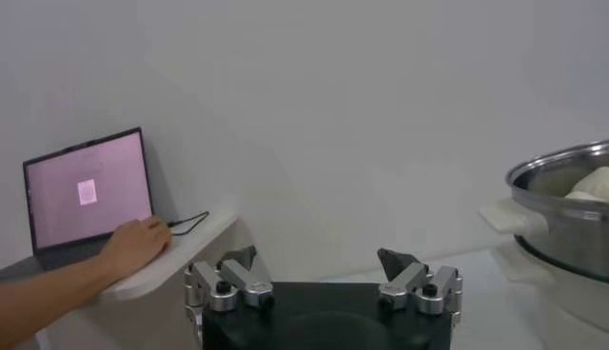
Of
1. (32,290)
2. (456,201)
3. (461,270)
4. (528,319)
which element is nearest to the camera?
(32,290)

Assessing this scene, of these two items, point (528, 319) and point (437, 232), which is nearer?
point (528, 319)

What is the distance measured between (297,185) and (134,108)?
0.433m

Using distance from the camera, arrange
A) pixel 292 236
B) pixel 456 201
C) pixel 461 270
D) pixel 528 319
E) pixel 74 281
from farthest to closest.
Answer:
1. pixel 292 236
2. pixel 456 201
3. pixel 461 270
4. pixel 528 319
5. pixel 74 281

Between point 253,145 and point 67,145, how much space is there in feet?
1.650

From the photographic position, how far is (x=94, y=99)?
0.759 meters

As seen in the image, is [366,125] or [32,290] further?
[366,125]

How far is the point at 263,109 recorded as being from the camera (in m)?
0.694

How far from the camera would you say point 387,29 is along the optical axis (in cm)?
62.5

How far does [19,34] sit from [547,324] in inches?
46.64

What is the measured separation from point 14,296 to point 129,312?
562 millimetres

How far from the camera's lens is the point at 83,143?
0.787 m

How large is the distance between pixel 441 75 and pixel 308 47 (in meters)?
0.276

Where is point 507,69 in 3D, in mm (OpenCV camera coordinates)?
(393, -207, 604)

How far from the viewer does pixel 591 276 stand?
28.4 centimetres

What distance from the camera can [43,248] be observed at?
768 millimetres

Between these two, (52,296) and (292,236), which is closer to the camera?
(52,296)

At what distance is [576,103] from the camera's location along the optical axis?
1.953 feet

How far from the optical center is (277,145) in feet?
2.305

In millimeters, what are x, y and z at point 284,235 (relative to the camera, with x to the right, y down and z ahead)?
(-49, 139, 737)

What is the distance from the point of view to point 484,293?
0.528m

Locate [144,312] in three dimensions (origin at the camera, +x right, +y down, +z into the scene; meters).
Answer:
(-0.430, 0.361, 0.824)

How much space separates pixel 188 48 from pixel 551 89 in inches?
29.64
